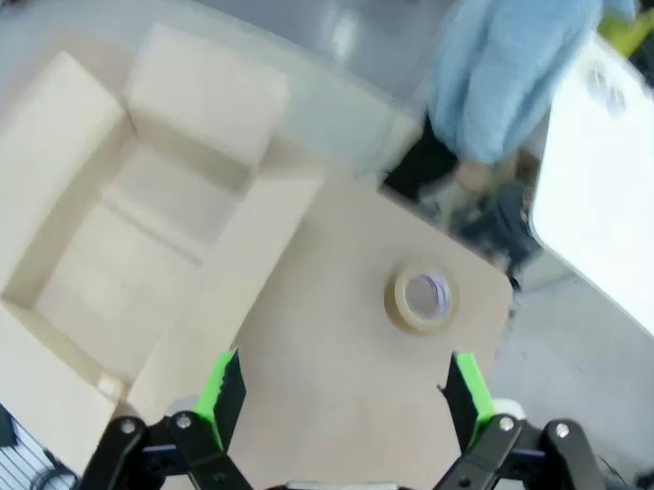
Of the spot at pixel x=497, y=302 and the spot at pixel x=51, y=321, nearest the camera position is the spot at pixel x=51, y=321.
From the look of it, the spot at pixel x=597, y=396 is 161.4 centimetres from the camera.
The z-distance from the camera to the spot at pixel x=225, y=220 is 58.9 centimetres.
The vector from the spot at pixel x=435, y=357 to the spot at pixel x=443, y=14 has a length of 256.6 centimetres.
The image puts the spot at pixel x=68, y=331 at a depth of 48.6 centimetres.
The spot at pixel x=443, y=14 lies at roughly 226.8 centimetres from the camera.
